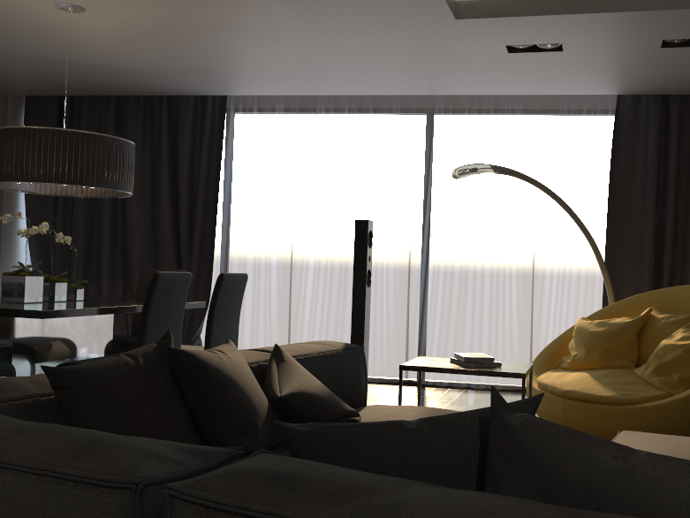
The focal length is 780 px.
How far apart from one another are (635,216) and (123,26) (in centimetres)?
412

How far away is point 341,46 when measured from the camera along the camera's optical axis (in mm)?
5205

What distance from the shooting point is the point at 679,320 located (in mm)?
4562

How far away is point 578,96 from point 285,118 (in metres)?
2.65

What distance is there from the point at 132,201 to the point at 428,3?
3.97 metres

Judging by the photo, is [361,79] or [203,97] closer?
[361,79]

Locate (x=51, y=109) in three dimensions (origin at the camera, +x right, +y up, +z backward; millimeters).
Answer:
(-2754, 1412, -7512)

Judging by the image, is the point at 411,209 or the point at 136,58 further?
the point at 411,209

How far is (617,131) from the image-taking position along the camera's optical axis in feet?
20.6

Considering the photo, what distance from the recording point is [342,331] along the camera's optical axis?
7056 mm

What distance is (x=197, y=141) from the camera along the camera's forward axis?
7288 mm

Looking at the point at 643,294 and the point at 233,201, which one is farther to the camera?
the point at 233,201

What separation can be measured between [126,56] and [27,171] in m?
1.76

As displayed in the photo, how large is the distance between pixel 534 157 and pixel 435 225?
1051 mm

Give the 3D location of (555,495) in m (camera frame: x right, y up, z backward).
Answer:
(0.32, -0.36, -1.17)

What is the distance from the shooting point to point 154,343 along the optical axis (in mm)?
2346

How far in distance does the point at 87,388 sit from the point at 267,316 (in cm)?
523

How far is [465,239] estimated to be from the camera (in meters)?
6.87

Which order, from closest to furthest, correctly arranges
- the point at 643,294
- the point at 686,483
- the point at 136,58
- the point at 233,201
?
the point at 686,483 < the point at 643,294 < the point at 136,58 < the point at 233,201

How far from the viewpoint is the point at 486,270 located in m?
6.79

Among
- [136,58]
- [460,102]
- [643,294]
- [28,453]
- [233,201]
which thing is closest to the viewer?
[28,453]

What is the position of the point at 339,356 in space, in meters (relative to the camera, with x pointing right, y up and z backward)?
(-0.02, -0.43, -3.41)

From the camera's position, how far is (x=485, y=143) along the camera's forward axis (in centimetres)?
680
